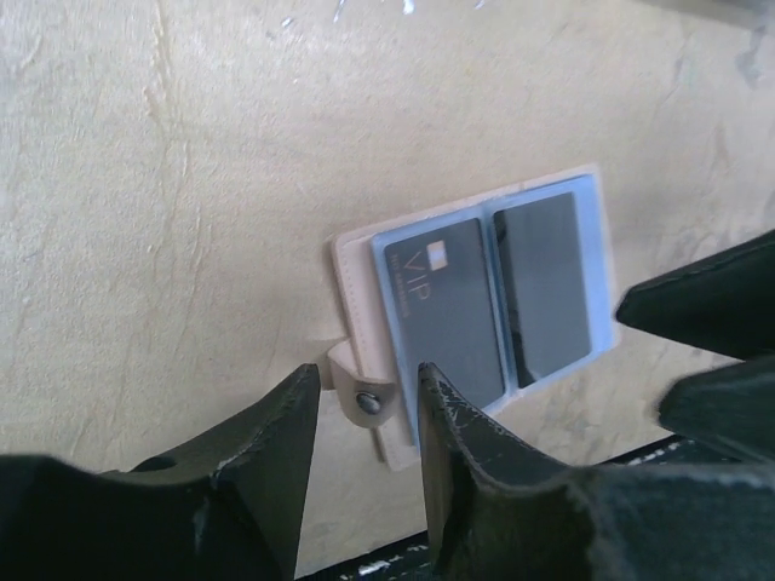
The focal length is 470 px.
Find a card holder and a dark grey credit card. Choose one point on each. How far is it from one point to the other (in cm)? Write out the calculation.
Card holder: at (488, 285), depth ≈ 20.8 cm
Dark grey credit card: at (437, 266), depth ≈ 19.5 cm
Offset in the image plane ≈ 2.5 cm
Depth offset = 20.8 - 19.5 = 1.3 cm
Straight-line distance = sqrt(offset in the image plane^2 + depth offset^2) = sqrt(2.5^2 + 1.3^2) = 2.8 cm
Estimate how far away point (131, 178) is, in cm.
14.8
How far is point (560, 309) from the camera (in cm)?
23.4
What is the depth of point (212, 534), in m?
0.057
